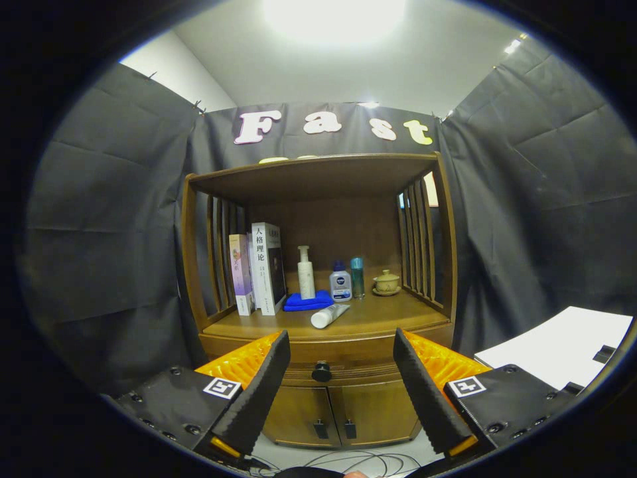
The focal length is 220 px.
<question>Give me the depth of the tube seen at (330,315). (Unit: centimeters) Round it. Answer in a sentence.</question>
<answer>Measured from the camera, the tube seen at (330,315) is 42 centimeters away.</answer>
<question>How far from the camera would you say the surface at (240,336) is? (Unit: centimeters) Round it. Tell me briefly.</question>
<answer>The surface at (240,336) is at a depth of 38 centimeters.</answer>
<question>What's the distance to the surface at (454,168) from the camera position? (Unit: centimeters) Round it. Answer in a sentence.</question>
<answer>From where the picture was taken, the surface at (454,168) is about 138 centimeters away.</answer>
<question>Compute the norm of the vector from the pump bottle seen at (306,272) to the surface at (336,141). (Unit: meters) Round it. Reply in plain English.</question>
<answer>Straight-line distance, the pump bottle seen at (306,272) to the surface at (336,141): 1.19 meters.</answer>
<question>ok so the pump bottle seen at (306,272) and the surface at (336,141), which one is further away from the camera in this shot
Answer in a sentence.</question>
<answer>Out of the pump bottle seen at (306,272) and the surface at (336,141), the one further from the camera is the surface at (336,141).</answer>
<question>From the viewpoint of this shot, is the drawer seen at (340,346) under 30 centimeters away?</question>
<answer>No.</answer>
